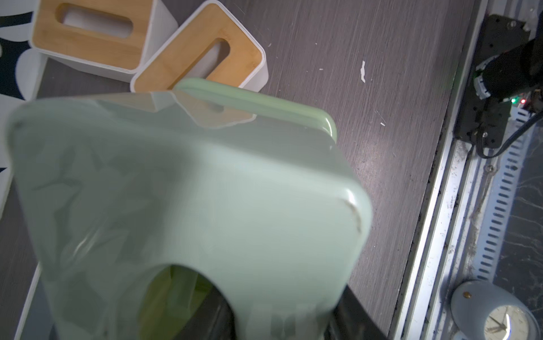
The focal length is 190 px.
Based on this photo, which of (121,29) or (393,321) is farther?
(393,321)

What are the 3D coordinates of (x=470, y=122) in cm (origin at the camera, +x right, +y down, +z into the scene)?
(31.8, -6.3, 31.1)

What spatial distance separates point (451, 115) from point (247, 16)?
387 mm

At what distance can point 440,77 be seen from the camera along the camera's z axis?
32.5 cm

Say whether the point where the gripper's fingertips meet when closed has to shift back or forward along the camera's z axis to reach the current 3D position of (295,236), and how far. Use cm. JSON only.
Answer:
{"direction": "back", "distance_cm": 3.9}

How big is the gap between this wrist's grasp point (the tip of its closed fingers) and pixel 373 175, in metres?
0.285

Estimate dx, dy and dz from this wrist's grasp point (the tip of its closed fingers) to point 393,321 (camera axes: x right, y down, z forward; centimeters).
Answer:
(19.5, 19.7, 22.3)

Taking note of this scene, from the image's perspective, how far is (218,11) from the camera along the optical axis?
0.918 ft

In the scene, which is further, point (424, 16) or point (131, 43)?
point (424, 16)

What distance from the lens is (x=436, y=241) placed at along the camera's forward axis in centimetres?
31.9

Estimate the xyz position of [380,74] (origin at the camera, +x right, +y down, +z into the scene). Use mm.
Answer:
(179, -144, 330)

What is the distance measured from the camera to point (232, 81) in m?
0.277

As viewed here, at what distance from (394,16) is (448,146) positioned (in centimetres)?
23.1

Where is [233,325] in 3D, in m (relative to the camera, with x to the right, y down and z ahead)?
(-0.016, 0.055, 0.070)

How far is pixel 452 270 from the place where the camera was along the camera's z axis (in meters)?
0.315

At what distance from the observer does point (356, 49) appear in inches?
13.06

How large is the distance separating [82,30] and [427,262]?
63.6 centimetres

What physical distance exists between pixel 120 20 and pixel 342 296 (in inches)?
16.58

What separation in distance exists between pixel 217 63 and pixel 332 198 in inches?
12.53

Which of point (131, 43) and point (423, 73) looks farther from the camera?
point (423, 73)

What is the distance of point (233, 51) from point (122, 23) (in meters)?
0.176

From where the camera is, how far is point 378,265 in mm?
320

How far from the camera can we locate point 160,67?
0.279 metres

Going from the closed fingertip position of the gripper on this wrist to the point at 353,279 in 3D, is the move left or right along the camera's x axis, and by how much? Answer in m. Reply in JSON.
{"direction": "right", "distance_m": 0.129}

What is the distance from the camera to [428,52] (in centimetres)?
32.7
